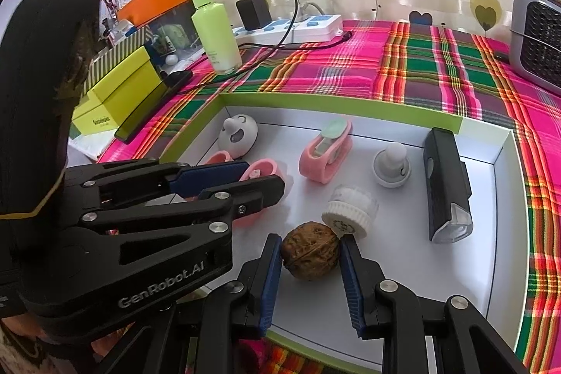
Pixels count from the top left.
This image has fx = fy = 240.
Question: What's the walnut at [310, 249]'s width? Roughly is fine.
Answer: 1 in

